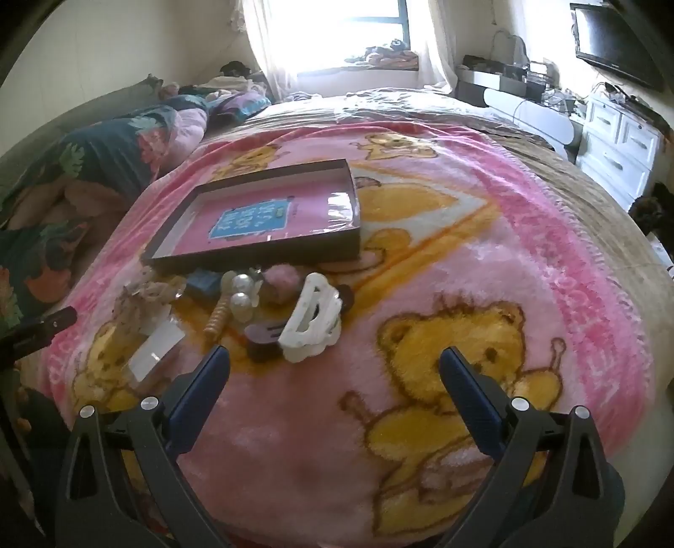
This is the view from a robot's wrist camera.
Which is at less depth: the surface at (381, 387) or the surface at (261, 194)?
the surface at (381, 387)

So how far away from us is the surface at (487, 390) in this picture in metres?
0.072 m

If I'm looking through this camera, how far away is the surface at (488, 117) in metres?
0.787 m

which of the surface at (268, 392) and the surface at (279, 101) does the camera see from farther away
the surface at (279, 101)

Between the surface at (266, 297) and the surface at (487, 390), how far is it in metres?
0.207 m

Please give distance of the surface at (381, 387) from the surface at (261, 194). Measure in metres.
0.386 m

